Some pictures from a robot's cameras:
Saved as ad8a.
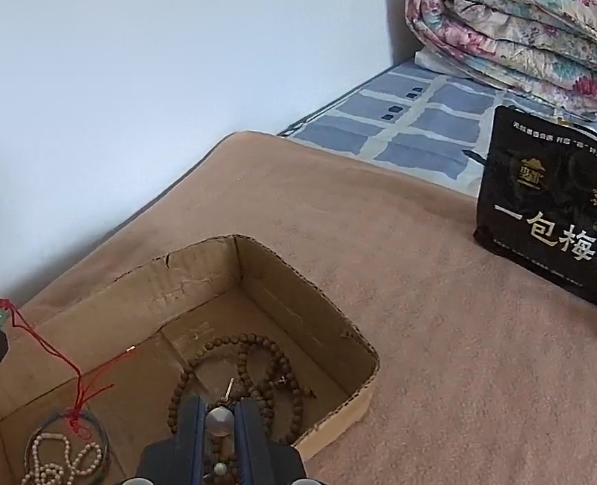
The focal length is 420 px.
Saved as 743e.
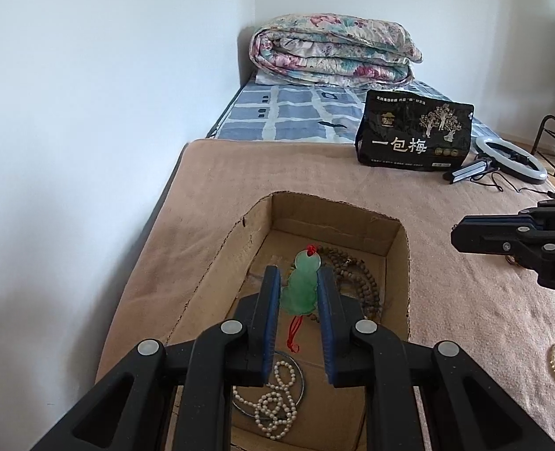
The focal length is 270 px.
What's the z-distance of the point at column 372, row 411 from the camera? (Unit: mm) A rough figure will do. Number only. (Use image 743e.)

52

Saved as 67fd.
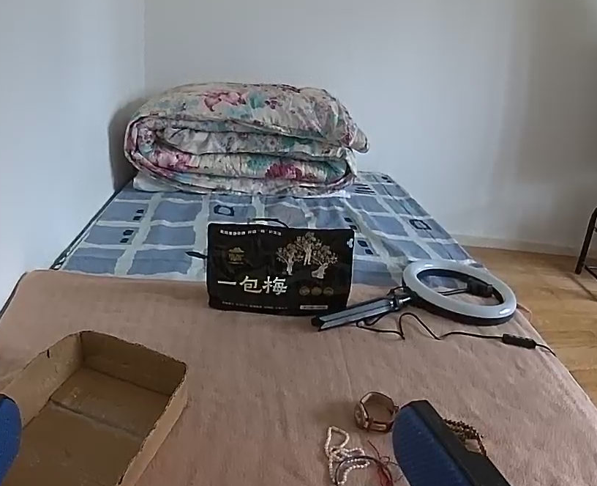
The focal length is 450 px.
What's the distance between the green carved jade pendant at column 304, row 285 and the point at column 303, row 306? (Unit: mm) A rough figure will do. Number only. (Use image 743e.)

10

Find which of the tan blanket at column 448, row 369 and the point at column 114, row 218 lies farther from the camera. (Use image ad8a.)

point at column 114, row 218

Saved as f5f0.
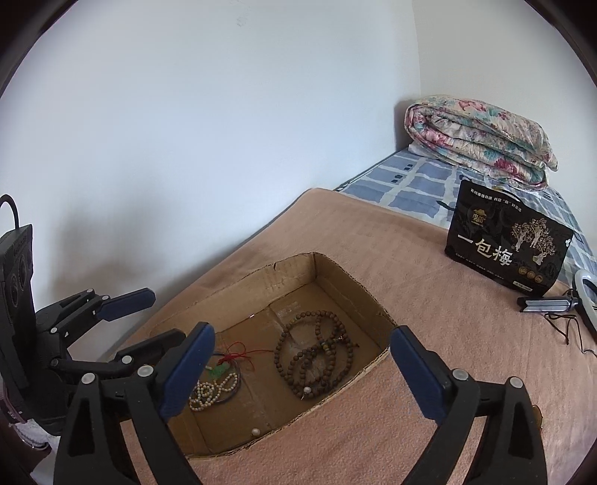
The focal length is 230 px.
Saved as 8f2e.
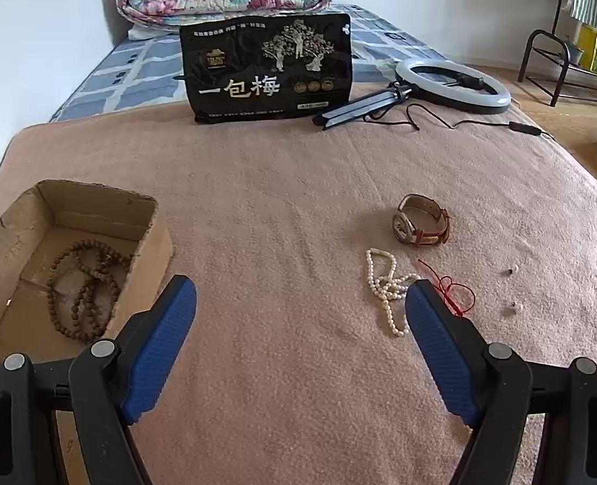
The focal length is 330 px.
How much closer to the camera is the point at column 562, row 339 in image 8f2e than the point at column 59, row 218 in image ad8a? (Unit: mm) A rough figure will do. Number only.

158

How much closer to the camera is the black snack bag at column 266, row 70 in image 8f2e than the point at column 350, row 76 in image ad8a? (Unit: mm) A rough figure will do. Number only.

447

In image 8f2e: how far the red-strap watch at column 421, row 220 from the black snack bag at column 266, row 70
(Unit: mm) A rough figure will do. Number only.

285

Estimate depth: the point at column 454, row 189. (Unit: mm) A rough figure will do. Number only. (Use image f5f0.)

596

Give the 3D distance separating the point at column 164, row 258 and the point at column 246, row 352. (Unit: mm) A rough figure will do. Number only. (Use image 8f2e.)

110

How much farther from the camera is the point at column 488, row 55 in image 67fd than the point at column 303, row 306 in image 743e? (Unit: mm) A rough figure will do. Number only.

1683

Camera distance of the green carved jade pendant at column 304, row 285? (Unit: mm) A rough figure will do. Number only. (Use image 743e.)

121

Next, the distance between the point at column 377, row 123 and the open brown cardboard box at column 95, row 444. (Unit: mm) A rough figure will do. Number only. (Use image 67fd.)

1716

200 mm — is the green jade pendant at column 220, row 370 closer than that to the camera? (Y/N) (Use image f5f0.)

N

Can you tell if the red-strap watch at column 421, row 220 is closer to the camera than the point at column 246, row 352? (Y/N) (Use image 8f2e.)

N

